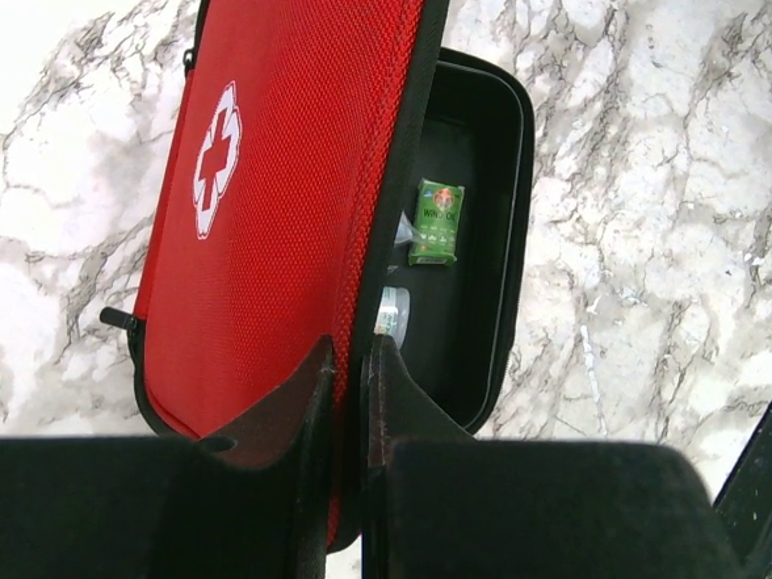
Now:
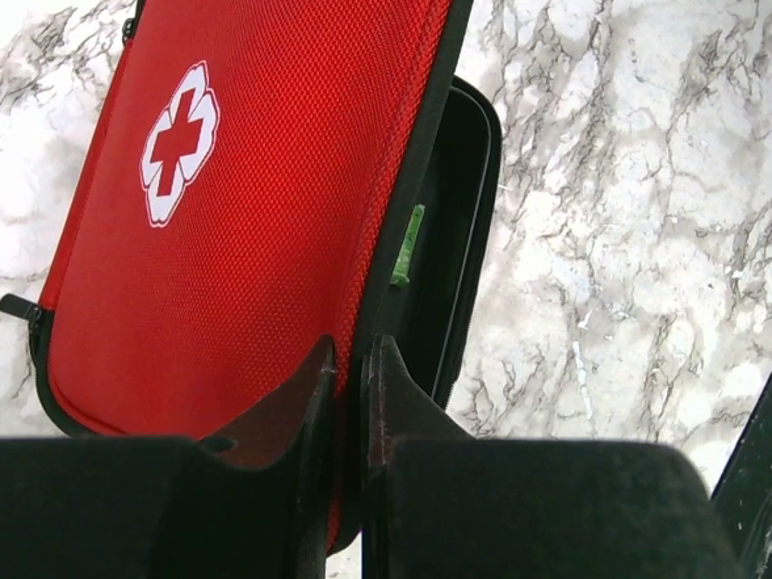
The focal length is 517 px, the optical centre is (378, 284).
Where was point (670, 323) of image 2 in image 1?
[683, 310]
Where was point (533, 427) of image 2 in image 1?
[538, 408]
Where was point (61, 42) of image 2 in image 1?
[100, 44]
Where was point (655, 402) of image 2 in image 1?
[666, 388]
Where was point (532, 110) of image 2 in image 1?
[543, 98]
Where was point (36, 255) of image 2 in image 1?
[76, 236]
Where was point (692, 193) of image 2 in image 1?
[711, 179]
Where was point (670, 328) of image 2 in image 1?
[683, 315]
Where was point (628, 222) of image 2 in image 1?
[641, 208]
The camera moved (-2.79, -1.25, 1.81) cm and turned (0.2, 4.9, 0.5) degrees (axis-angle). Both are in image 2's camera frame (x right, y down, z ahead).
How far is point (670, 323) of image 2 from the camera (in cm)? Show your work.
In image 1: (683, 310)
Lens distortion: small
With the camera's turn undone = (683, 310) rotated by (-0.2, -4.9, -0.5) degrees = (626, 308)
Disparity in x = 626 - 670 = -44 px
Pixels from centre = 626 - 378 = 248 px
Depth = (focal length · move right - pixels from centre · move ahead) / disparity = (517 · (-2.79) - 248 · 1.81) / (-44) = (-1442.43 - 448.88) / (-44) = -1891.31 / (-44) = 43.0 cm
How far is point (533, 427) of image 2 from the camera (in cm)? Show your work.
In image 1: (538, 408)
Lens distortion: small
With the camera's turn undone = (538, 408) rotated by (-0.2, -4.9, -0.5) degrees = (492, 406)
Disparity in x = 492 - 533 = -41 px
Pixels from centre = 492 - 378 = 114 px
Depth = (focal length · move right - pixels from centre · move ahead) / disparity = (517 · (-2.79) - 114 · 1.81) / (-41) = (-1442.43 - 206.34) / (-41) = -1648.77 / (-41) = 40.2 cm
